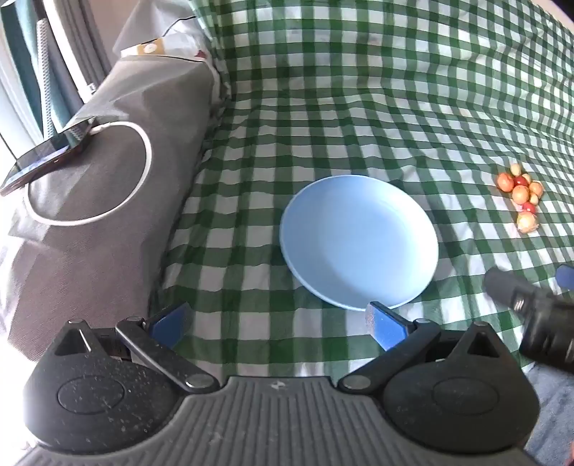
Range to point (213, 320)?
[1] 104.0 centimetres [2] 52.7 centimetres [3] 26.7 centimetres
3
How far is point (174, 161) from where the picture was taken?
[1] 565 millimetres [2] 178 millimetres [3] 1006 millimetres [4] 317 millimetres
4
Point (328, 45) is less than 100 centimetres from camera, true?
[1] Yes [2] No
1
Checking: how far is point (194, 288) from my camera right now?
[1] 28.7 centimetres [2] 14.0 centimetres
1
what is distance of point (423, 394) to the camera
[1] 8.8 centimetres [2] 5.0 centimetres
2
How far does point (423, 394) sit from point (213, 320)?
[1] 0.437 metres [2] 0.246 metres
2
